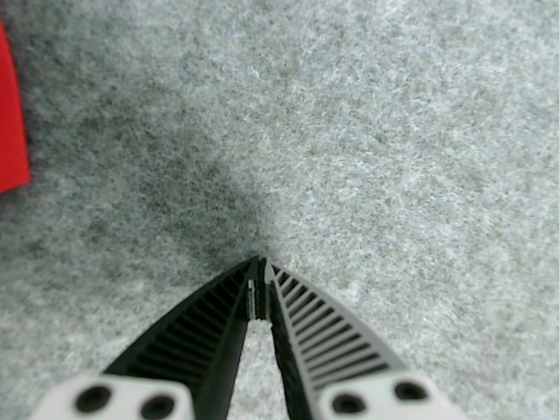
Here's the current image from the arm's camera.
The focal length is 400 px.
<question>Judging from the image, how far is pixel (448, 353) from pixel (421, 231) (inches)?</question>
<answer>2in.</answer>
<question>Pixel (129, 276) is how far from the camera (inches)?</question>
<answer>5in.</answer>
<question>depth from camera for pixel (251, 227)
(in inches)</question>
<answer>5in.</answer>
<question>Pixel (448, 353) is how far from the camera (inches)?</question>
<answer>6in.</answer>
